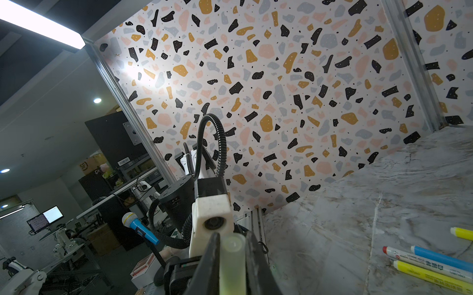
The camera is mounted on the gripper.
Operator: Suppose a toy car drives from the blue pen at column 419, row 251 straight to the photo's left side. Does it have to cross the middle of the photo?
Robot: yes
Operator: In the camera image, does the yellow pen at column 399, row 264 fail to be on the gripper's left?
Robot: yes
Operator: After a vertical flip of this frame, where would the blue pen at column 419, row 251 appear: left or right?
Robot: right
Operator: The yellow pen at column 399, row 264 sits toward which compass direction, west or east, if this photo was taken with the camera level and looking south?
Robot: west
